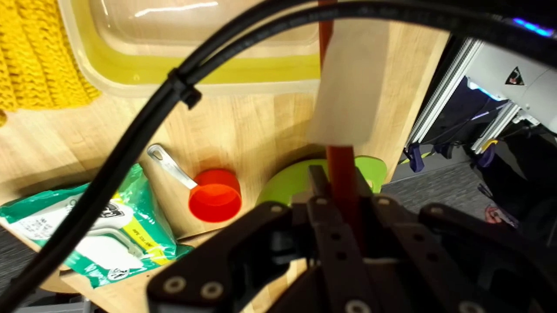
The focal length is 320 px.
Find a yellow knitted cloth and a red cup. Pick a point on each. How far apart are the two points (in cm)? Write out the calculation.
Yellow knitted cloth: at (43, 83), depth ~ 27.4 cm
Red cup: at (215, 197), depth ~ 46.3 cm
Offset across the image ~ 16.4 cm
Depth offset = 46.3 - 27.4 = 18.9 cm
Total distance = sqrt(offset across the image**2 + depth offset**2) = sqrt(16.4**2 + 18.9**2) = 25.0 cm
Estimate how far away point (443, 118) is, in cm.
81.7
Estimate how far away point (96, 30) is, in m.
0.27
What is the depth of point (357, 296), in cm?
7.2
